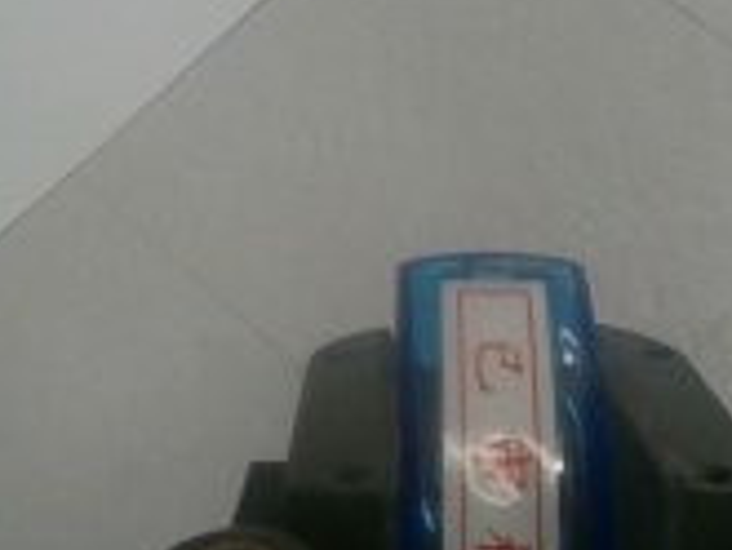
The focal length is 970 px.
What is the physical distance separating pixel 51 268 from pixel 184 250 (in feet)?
0.08

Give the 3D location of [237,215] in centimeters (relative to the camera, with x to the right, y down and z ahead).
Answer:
(-2.2, -1.0, 16.6)

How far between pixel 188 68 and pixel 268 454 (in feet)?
0.24

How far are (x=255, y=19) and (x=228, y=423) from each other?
75 millimetres

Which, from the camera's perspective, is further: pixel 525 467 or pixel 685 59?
pixel 685 59

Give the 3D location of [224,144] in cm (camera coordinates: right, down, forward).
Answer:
(-2.4, -2.2, 17.2)

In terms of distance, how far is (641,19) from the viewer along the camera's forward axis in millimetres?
172

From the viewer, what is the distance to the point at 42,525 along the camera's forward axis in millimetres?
150

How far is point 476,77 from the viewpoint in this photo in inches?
6.74

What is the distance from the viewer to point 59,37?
0.603 feet

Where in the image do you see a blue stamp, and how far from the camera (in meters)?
[507,498], 0.080 meters

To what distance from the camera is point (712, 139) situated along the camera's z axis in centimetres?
16.2

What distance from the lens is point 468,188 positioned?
0.16m

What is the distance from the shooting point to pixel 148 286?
0.535 feet

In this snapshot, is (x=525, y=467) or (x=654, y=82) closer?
(x=525, y=467)

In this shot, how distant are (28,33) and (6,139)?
2.2 cm

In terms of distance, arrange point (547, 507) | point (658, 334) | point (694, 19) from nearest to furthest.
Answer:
point (547, 507) < point (658, 334) < point (694, 19)

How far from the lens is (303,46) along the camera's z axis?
0.18 meters
